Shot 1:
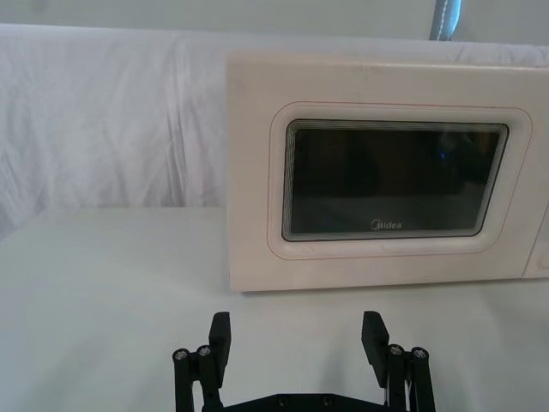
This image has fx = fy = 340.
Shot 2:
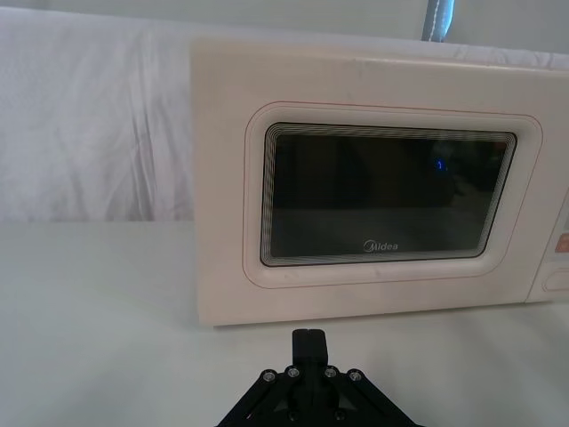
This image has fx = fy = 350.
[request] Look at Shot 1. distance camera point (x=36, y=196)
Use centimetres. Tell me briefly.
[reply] Maybe 65 centimeters.
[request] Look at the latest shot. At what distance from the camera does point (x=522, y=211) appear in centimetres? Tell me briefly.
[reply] It's roughly 34 centimeters from the lens.
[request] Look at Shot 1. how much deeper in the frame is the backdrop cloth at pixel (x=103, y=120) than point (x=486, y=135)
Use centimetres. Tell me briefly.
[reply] 28 centimeters.
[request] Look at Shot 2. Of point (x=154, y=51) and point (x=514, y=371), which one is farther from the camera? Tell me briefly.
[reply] Point (x=154, y=51) lies farther out.
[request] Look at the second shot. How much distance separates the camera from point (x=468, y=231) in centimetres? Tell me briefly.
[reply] It's about 35 centimeters away.
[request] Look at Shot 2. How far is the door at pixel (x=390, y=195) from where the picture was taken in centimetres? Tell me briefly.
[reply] That's 32 centimeters.
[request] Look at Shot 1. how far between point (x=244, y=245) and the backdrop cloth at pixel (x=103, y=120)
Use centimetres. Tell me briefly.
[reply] Somewhere around 44 centimeters.
